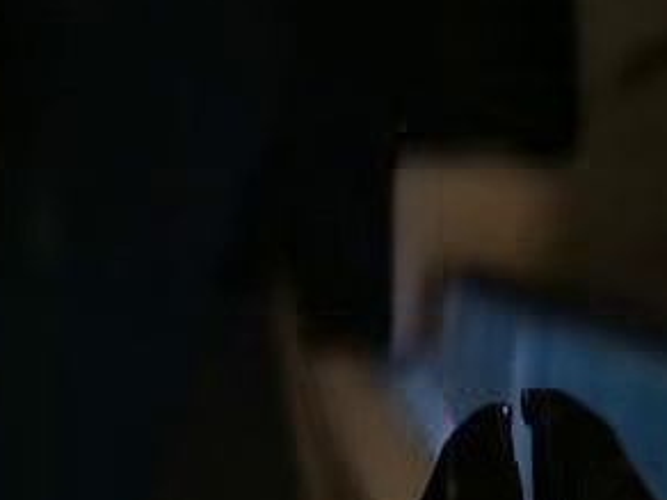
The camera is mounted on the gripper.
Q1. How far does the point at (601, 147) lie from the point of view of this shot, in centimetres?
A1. 85.2 centimetres

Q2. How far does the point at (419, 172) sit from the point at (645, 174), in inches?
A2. 8.6 inches

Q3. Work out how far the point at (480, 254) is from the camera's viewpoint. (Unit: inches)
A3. 33.5 inches

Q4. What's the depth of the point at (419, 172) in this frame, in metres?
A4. 0.840 metres

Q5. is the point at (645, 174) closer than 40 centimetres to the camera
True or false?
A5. False

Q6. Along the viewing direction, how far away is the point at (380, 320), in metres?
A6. 0.834 metres

